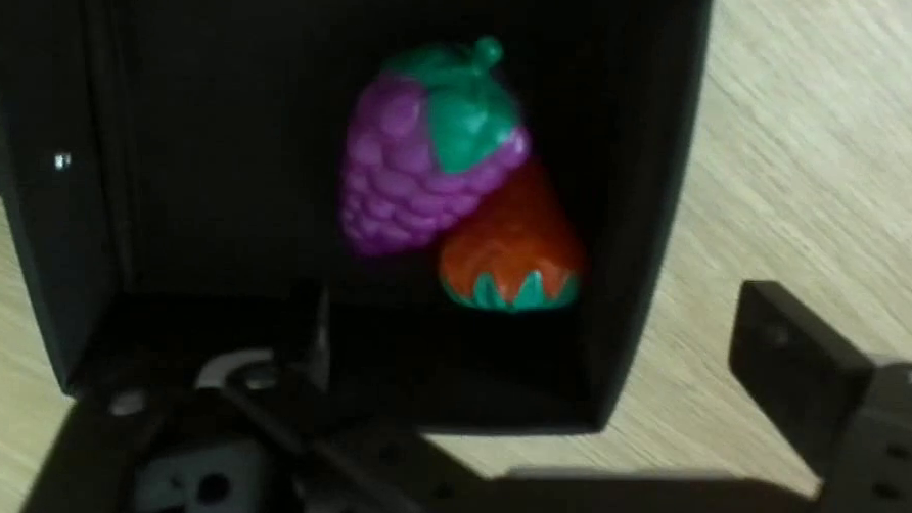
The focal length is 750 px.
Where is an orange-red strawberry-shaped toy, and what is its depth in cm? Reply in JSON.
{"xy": [511, 251], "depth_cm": 22.5}
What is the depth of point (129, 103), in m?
0.246
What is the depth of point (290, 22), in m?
0.231
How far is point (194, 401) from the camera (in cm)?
11.7
